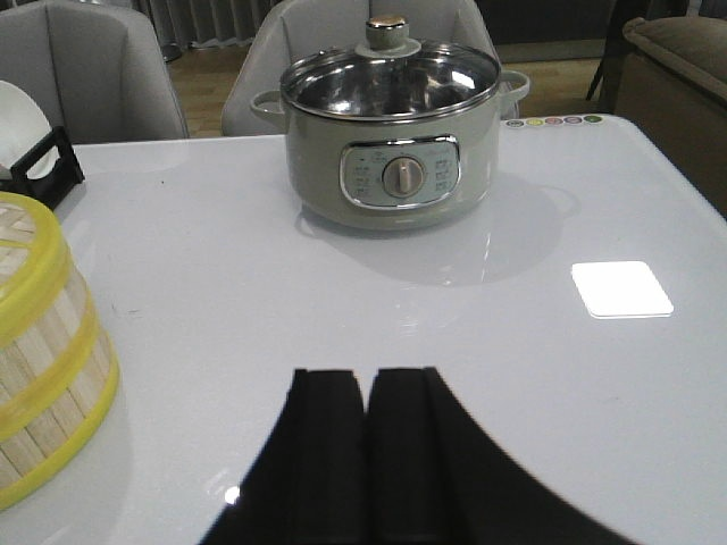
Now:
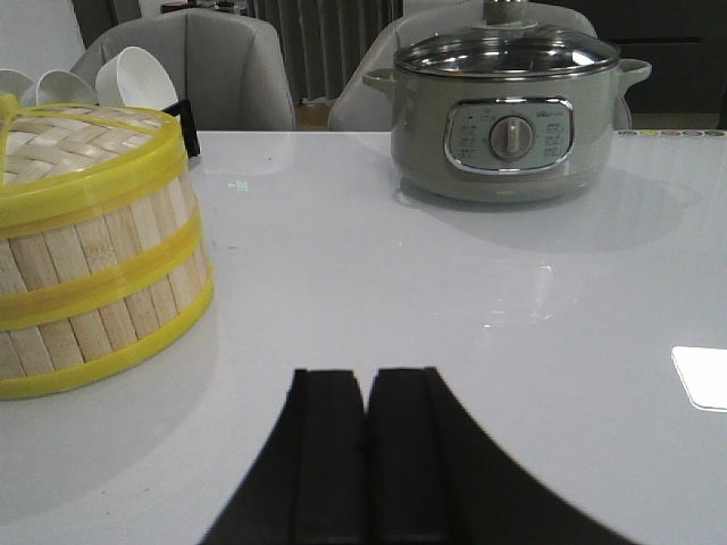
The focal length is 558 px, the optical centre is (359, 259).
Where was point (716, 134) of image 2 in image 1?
[594, 119]
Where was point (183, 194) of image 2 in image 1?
[71, 300]
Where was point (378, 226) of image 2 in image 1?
[284, 267]
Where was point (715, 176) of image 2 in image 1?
[592, 175]
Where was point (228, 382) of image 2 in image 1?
[148, 490]
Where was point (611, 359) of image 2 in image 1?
[504, 414]
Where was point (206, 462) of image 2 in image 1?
out of view
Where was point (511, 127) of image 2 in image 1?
[402, 168]
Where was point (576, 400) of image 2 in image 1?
hidden
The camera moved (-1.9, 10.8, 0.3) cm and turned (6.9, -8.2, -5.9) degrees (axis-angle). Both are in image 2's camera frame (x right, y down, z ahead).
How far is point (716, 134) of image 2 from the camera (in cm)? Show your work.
Match in image 1: (594, 119)
Lens distortion: small
Without the rotation = (594, 119) rotated by (-6.9, 8.2, 5.9) degrees = (699, 211)
Disparity in y = 211 - 134 = 77 px
Pixels from centre = 211 - 259 = -48 px
Depth = (focal length · move down - pixels from centre · move ahead) / disparity = (558 · 10.8 - (-48) · 0.3) / 77 = (6026.4 - (-14.4)) / 77 = 6040.8 / 77 = 78.5 cm
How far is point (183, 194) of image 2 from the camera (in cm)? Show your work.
Match in image 1: (71, 300)
Lens distortion: small
Without the rotation = (71, 300) rotated by (-6.9, 8.2, 5.9) degrees = (157, 339)
Disparity in y = 339 - 194 = 145 px
Pixels from centre = 339 - 259 = 80 px
Depth = (focal length · move down - pixels from centre · move ahead) / disparity = (558 · 10.8 - 80 · 0.3) / 145 = (6026.4 - 24) / 145 = 6002.4 / 145 = 41.4 cm
